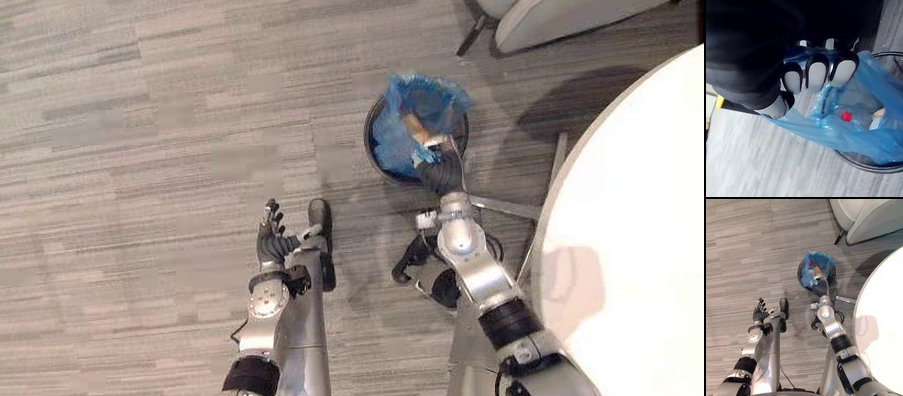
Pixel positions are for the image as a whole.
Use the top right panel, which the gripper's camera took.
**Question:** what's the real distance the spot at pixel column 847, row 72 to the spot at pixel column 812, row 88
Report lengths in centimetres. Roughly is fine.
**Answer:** roughly 3 centimetres

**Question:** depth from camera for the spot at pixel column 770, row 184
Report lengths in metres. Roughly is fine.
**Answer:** roughly 0.81 metres

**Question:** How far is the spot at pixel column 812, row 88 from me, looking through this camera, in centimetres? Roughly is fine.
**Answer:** roughly 11 centimetres

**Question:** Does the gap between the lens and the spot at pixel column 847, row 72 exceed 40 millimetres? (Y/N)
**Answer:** Y

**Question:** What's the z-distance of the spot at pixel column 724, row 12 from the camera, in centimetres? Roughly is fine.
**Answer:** roughly 4 centimetres

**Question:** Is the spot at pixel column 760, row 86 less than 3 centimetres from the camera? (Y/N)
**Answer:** N

